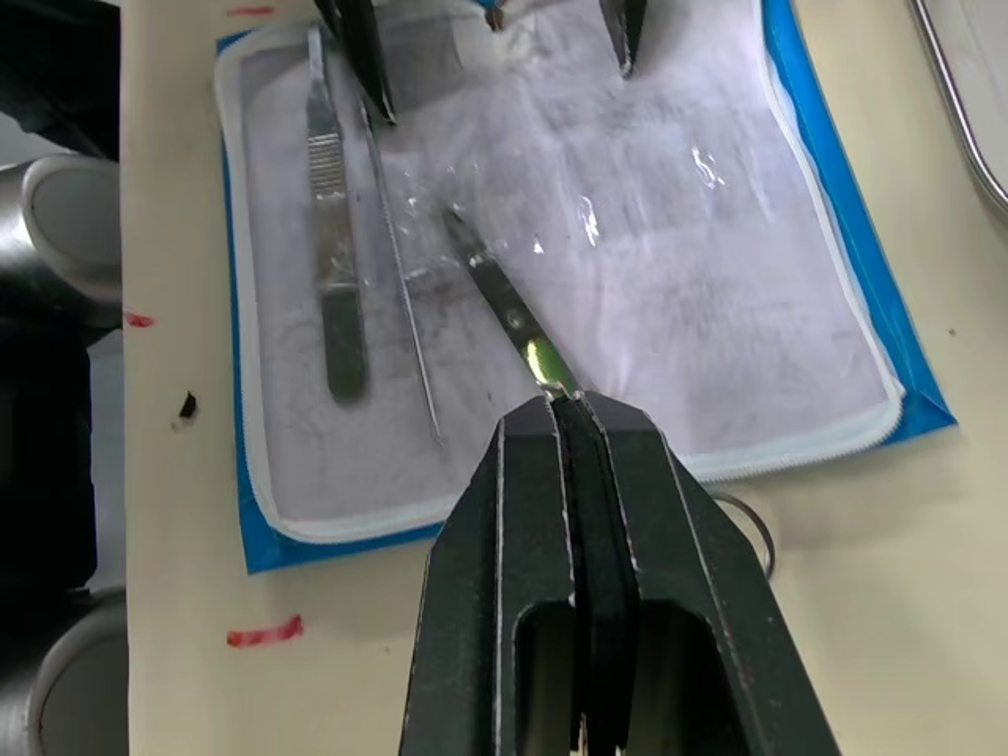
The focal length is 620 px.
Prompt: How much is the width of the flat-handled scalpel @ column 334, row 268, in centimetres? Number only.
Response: 1.2

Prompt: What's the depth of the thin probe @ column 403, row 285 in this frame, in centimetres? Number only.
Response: 17.5

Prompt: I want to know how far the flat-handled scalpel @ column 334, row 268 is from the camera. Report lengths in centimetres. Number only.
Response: 17.7

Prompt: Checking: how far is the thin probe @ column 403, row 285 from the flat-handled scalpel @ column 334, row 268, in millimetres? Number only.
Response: 21

